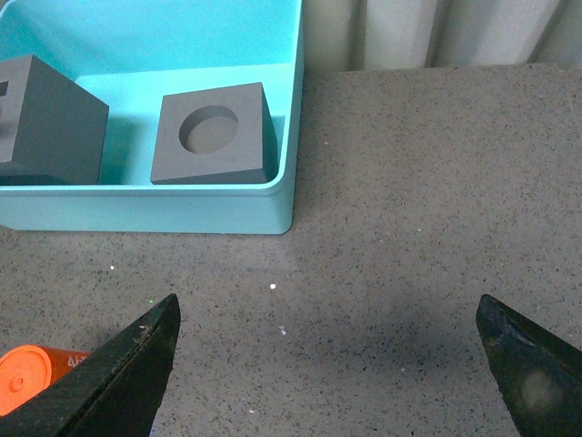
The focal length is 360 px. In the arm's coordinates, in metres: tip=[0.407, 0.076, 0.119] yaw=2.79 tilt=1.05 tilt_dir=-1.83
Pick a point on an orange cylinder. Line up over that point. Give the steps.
Orange cylinder: pixel (31, 368)
Spot straight below the gripper: (343, 383)
Error right in the picture ≈ -0.196 m
Error up in the picture ≈ 0.002 m
Picture right, in the arm's axes = (cos(yaw), sin(yaw)) = (cos(2.79), sin(2.79)) = (-0.939, 0.344)
Picture up, in the arm's axes = (-sin(yaw), cos(yaw)) = (-0.344, -0.939)
Move = error right * picture right + error up * picture up = -0.196 * (-0.939, 0.344) + 0.002 * (-0.344, -0.939) = (0.183, -0.069) m
Target = tip + move = (0.407, 0.076) + (0.183, -0.069) = (0.590, 0.007) m
Distance to move = sqrt(0.183^2 + (-0.069)^2) = 0.196 m
Lined up to begin with (within 0.02 m)? 0.196 >= 0.02, so no
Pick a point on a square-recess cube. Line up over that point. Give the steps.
Square-recess cube: pixel (53, 123)
Spot straight below the gripper: (343, 383)
Error right in the picture ≈ -0.235 m
Error up in the picture ≈ 0.198 m
Picture right, in the arm's axes = (cos(yaw), sin(yaw)) = (cos(2.79), sin(2.79)) = (-0.939, 0.344)
Picture up, in the arm's axes = (-sin(yaw), cos(yaw)) = (-0.344, -0.939)
Move = error right * picture right + error up * picture up = -0.235 * (-0.939, 0.344) + 0.198 * (-0.344, -0.939) = (0.153, -0.267) m
Target = tip + move = (0.407, 0.076) + (0.153, -0.267) = (0.560, -0.191) m
Distance to move = sqrt(0.153^2 + (-0.267)^2) = 0.308 m
Lined up to begin with (within 0.02 m)? 0.308 >= 0.02, so no
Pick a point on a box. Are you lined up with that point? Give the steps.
Box: pixel (134, 52)
Spot straight below the gripper: (343, 383)
Error right in the picture ≈ -0.224 m
Error up in the picture ≈ 0.359 m
Picture right, in the arm's axes = (cos(yaw), sin(yaw)) = (cos(2.79), sin(2.79)) = (-0.939, 0.344)
Picture up, in the arm's axes = (-sin(yaw), cos(yaw)) = (-0.344, -0.939)
Move = error right * picture right + error up * picture up = -0.224 * (-0.939, 0.344) + 0.359 * (-0.344, -0.939) = (0.087, -0.414) m
Target = tip + move = (0.407, 0.076) + (0.087, -0.414) = (0.494, -0.338) m
Distance to move = sqrt(0.087^2 + (-0.414)^2) = 0.423 m
Lined up (within 0.02 m)? 0.423 >= 0.02, so no
